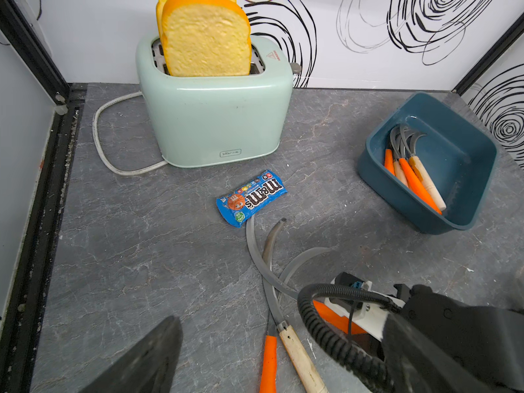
<question>Camera distance of the candy pack at (x=239, y=205)? In cm, please. Format: JSON</question>
<answer>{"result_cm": 38.1}</answer>
<question>The candy pack at (x=239, y=205), left or right of the fingertips, and how much? In cm, please. Format: JSON Count right as positive.</question>
<answer>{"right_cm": -7.4}</answer>
